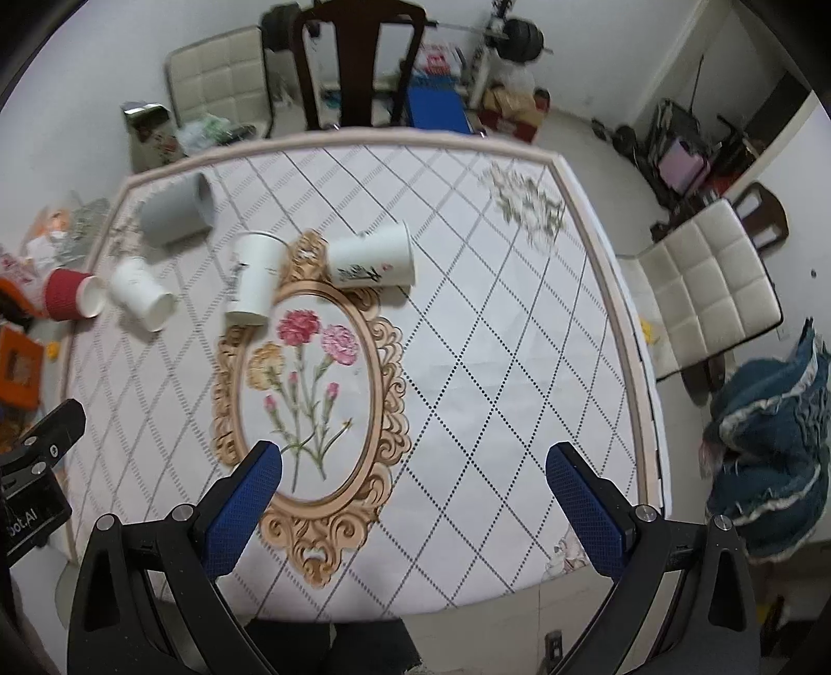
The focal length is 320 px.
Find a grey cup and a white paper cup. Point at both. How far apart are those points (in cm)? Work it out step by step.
Grey cup: pixel (180, 212), depth ~ 30.7 cm
White paper cup: pixel (376, 258), depth ~ 31.9 cm
Difference in the image plane ~ 28.1 cm
Depth difference = 31.9 - 30.7 = 1.2 cm
Straight-line distance = sqrt(difference in the image plane**2 + depth difference**2) = sqrt(28.1**2 + 1.2**2) = 28.1 cm
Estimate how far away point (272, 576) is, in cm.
25.3
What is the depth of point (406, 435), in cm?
32.2
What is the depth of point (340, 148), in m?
0.449
